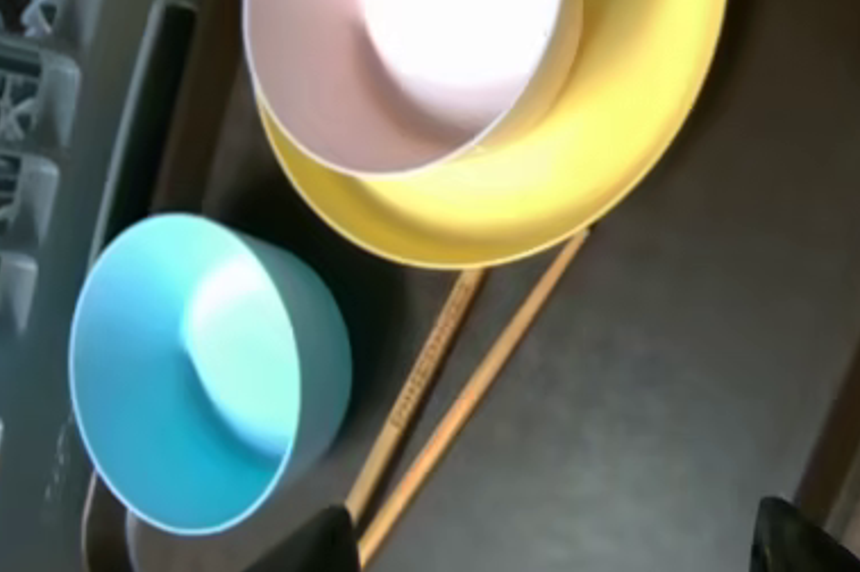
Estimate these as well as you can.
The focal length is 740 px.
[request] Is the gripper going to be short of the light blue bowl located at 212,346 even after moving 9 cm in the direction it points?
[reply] Yes.
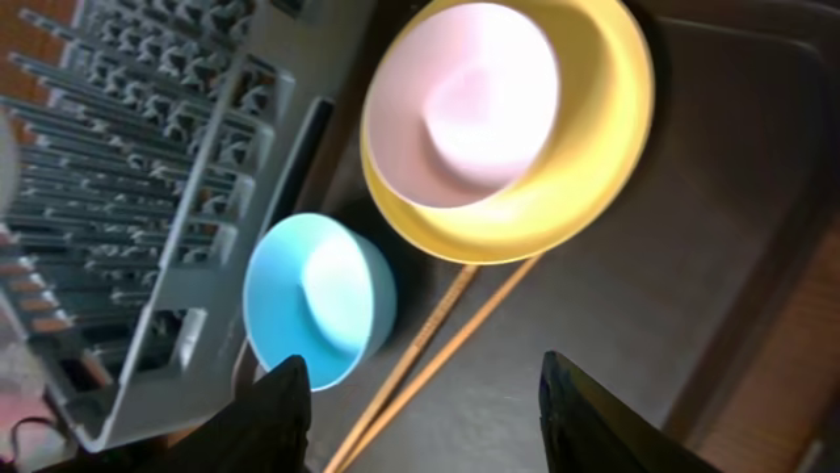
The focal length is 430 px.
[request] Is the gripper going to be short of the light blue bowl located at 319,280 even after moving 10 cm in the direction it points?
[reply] Yes.
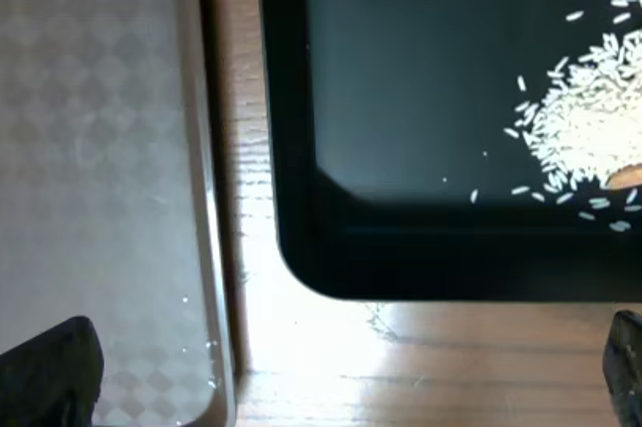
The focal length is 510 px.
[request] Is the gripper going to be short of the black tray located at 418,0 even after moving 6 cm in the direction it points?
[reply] Yes.
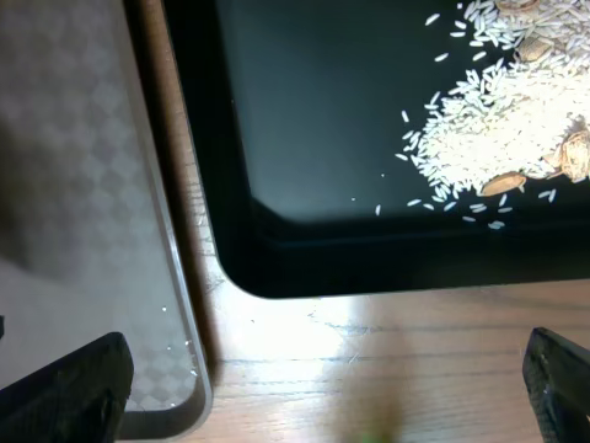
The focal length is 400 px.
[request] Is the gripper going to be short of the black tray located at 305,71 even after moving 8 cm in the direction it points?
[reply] Yes.
